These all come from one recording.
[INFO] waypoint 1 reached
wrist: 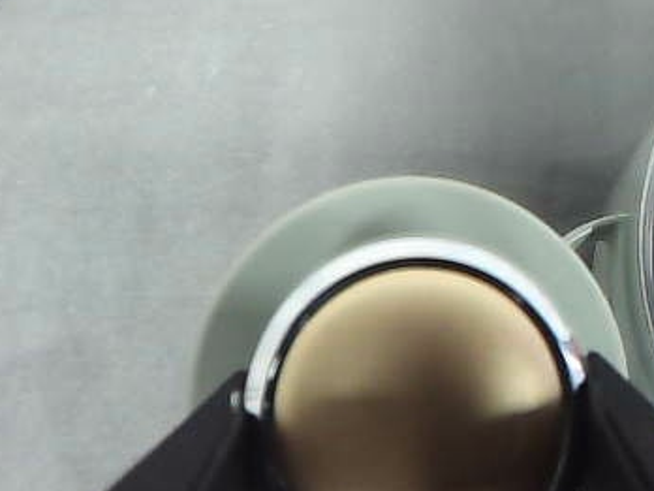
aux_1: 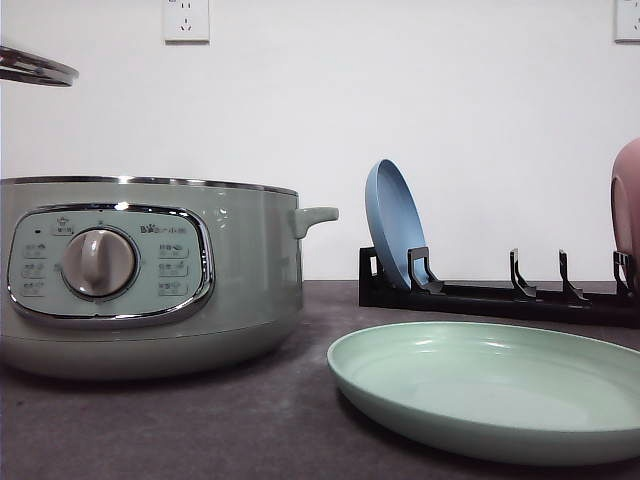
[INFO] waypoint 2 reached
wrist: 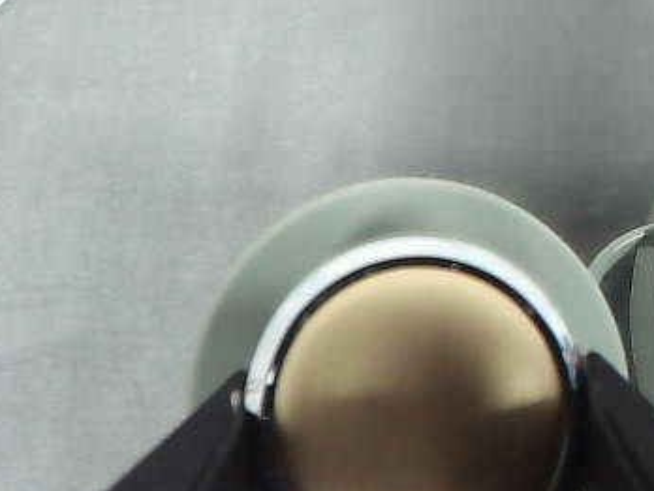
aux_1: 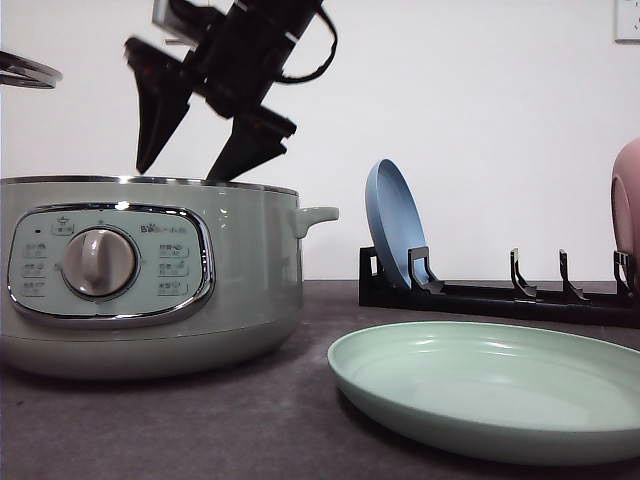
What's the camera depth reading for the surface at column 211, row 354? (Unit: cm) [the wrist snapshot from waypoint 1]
13.5
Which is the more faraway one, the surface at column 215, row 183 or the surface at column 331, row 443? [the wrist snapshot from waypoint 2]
surface at column 215, row 183
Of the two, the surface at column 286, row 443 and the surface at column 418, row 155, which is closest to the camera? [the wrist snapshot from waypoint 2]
surface at column 286, row 443
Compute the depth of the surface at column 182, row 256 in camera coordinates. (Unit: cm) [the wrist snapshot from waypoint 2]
45.9
